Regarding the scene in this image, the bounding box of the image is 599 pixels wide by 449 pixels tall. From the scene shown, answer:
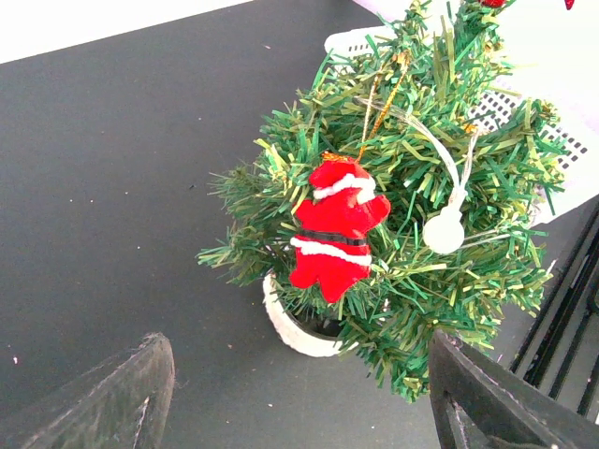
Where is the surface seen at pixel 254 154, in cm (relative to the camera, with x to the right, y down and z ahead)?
(-6.1, -9.5, 48.3)

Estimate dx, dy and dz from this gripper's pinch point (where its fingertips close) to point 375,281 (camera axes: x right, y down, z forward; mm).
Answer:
(28, -13, 45)

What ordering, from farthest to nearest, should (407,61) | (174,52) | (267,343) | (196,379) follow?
1. (174,52)
2. (267,343)
3. (196,379)
4. (407,61)

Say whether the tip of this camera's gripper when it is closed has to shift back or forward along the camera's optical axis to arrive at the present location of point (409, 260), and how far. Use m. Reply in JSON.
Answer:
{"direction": "forward", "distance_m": 0.043}

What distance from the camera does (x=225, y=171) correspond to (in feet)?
1.501

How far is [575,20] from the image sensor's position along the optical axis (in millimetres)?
623

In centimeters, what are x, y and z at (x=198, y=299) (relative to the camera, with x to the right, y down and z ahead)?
(-9.9, 7.1, 35.9)

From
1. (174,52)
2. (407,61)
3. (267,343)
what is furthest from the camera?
(174,52)

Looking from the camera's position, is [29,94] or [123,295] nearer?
[123,295]

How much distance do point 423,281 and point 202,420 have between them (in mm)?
226

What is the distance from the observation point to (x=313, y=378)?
13.29 inches

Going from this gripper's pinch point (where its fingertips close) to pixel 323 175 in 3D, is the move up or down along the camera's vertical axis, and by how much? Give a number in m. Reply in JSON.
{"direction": "up", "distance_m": 0.053}

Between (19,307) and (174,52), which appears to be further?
(174,52)

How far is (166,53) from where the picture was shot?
571mm

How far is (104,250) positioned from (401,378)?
313mm

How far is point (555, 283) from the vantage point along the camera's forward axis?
1.519ft

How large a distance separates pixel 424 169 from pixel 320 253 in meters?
0.067

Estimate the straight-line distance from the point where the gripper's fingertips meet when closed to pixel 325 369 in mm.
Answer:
269

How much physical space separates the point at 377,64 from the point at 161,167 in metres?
0.357

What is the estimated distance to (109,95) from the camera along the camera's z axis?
19.50 inches

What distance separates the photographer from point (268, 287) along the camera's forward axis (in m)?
0.315

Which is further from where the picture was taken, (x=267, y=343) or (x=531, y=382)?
(x=531, y=382)

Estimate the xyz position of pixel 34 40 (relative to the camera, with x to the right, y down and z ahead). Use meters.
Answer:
(-0.367, -0.258, 0.502)

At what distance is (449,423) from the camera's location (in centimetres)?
8.3

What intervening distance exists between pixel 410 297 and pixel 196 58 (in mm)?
538

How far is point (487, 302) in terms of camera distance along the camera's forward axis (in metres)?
0.174

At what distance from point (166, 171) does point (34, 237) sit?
0.151 m
